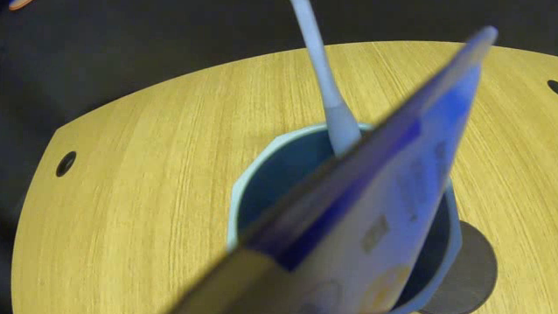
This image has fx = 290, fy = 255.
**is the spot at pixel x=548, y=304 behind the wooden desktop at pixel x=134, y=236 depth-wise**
no

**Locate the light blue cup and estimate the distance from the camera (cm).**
x=261, y=187, 13.2 cm

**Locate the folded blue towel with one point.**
not in this picture

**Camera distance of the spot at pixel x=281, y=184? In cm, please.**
14.0

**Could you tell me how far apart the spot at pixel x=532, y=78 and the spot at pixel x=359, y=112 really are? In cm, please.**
42.1

